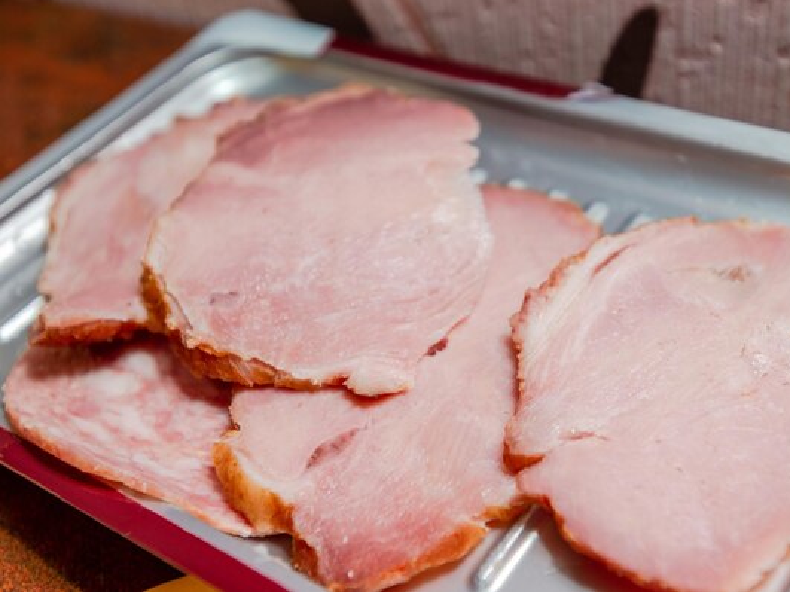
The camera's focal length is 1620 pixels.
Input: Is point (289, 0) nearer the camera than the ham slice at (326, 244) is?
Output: no
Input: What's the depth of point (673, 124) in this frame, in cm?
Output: Looks like 51.9cm.
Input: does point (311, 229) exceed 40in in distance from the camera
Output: no
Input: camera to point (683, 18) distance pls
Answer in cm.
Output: About 53.2cm from the camera.
